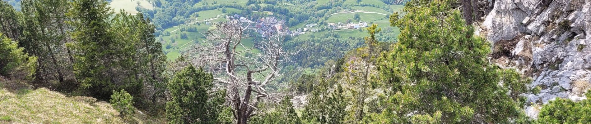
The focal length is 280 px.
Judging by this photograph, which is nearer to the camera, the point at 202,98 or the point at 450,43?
the point at 450,43

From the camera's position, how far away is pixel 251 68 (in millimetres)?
15352

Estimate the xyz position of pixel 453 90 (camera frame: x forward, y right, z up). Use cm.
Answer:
(778, 437, -80)

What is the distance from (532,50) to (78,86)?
88.4ft

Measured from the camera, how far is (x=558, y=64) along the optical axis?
39.7 feet

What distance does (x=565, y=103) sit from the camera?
737 cm

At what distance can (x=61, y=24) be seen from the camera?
65.1 ft

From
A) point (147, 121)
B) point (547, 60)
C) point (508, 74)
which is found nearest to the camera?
point (508, 74)

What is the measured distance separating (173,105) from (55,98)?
788 centimetres

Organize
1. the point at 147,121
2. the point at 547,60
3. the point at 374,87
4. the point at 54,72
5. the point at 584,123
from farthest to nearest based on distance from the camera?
1. the point at 54,72
2. the point at 147,121
3. the point at 547,60
4. the point at 374,87
5. the point at 584,123

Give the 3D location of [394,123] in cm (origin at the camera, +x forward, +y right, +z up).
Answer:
(793, 280, -173)

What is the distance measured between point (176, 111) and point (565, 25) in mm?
17608

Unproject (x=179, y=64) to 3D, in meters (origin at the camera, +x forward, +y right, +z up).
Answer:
(14.25, -5.87, -0.10)

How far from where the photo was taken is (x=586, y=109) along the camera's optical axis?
6.88 meters

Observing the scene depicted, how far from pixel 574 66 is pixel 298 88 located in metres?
54.9

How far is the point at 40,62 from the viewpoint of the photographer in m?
20.8

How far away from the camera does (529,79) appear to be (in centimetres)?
782

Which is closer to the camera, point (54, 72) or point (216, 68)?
point (216, 68)

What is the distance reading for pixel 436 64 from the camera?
7309 mm

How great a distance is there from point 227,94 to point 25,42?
56.7 feet

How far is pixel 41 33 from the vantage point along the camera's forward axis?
1952 centimetres

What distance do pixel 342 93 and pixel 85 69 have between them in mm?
14689

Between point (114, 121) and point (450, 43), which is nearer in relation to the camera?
point (450, 43)
